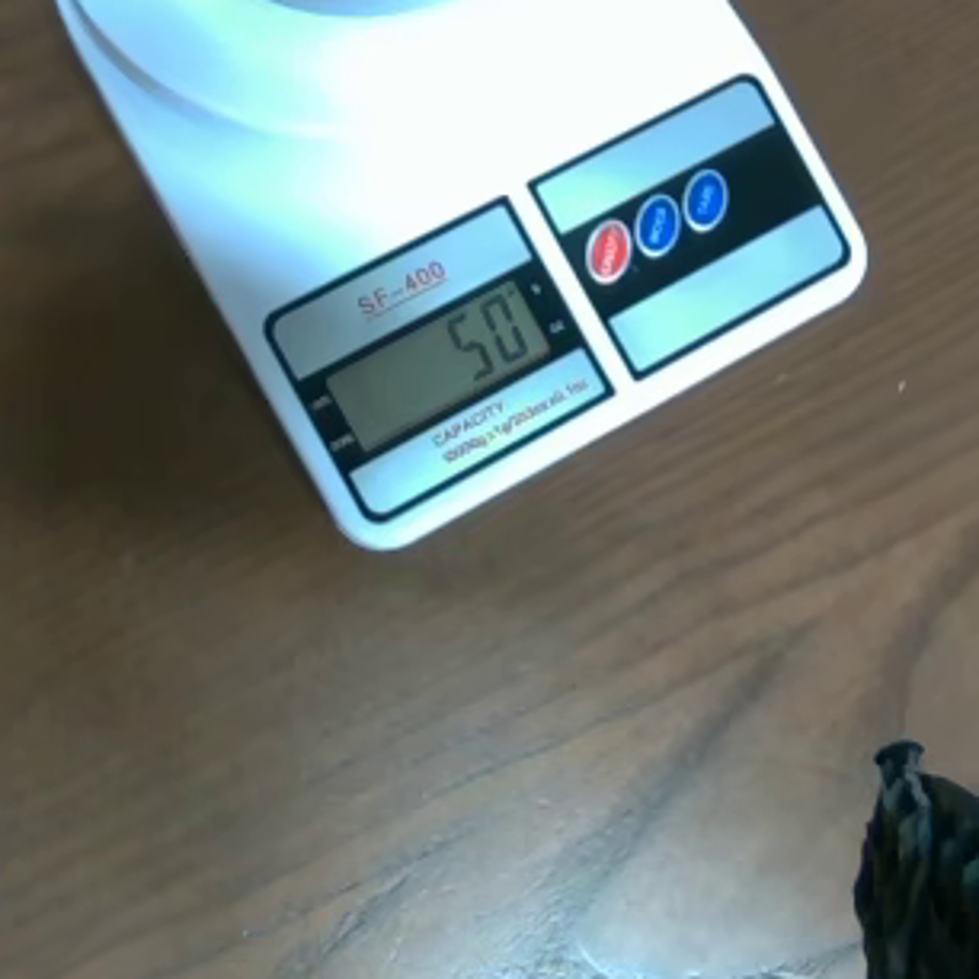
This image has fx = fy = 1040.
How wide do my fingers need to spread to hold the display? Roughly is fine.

20 millimeters.

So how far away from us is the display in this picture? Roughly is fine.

248 millimeters.

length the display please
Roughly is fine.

51 millimeters.

